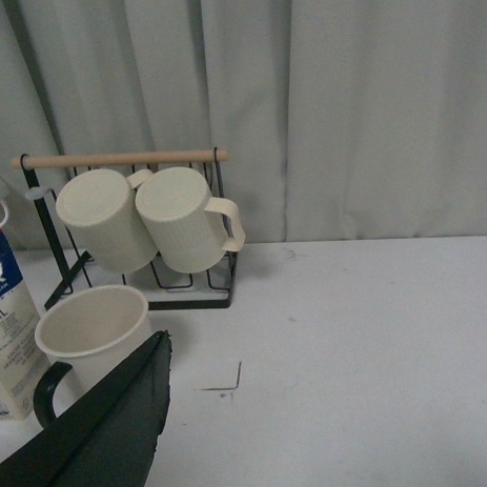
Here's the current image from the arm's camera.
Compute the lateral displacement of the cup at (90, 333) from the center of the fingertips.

Left: 8.2 inches.

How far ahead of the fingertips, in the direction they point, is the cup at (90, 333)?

9.4 inches.

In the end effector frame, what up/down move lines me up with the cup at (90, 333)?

Down: 8.7 inches.

